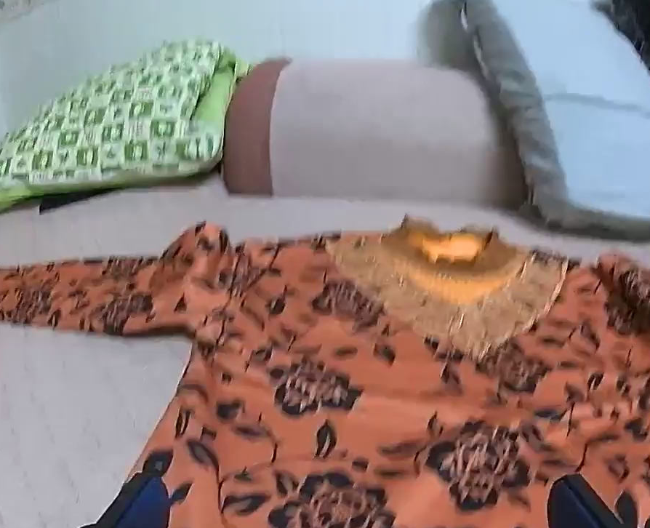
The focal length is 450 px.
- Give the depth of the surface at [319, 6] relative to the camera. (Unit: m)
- 0.945 m.
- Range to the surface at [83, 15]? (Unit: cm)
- 96.9 cm.
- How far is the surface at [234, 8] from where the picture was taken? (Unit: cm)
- 95.9 cm.
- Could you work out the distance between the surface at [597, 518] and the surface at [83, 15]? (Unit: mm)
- 1388 mm.
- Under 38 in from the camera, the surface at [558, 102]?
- Yes.
